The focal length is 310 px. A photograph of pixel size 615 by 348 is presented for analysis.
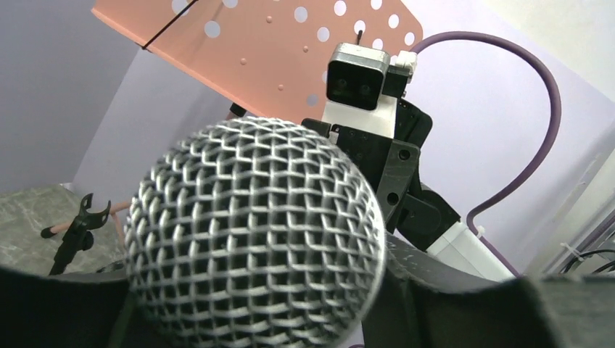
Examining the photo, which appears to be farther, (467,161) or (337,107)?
(467,161)

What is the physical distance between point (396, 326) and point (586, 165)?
2.700 ft

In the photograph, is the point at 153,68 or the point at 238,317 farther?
the point at 153,68

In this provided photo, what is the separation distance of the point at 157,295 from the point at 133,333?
1.0 cm

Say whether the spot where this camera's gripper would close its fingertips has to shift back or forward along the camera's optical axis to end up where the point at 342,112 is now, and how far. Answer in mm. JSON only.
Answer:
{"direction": "forward", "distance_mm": 104}

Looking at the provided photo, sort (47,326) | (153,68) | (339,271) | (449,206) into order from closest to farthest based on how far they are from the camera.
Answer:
(47,326) → (339,271) → (449,206) → (153,68)

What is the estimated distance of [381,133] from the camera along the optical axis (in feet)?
0.811

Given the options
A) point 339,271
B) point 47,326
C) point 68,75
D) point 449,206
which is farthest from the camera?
point 68,75

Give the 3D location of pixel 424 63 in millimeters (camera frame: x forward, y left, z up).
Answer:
(648, -245, 234)

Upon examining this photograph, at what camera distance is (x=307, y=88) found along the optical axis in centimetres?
47.7

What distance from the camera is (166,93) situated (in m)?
0.728

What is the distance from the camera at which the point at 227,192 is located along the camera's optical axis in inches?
2.53

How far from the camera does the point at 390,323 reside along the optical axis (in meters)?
0.076

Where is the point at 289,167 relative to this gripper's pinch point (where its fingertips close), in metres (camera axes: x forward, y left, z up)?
(-0.082, -0.002, 0.019)

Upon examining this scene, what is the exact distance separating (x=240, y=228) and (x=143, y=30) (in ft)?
1.320

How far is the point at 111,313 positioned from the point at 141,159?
2.612ft

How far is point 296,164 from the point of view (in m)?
0.068

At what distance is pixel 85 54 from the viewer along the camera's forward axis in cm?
61.3

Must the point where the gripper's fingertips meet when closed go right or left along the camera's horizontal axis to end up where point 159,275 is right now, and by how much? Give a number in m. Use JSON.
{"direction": "left", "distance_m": 0.023}

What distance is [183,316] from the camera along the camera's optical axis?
61 millimetres

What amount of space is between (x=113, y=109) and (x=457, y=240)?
0.788 m

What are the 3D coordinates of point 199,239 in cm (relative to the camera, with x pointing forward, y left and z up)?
(6.2, 2.1, -1.3)

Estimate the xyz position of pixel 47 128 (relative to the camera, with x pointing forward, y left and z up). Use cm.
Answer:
(63.8, 53.4, 9.7)

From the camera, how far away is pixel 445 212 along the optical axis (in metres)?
0.325

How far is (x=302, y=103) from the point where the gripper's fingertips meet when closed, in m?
0.358

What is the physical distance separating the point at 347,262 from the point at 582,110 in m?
0.821

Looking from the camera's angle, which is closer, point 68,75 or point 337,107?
point 337,107
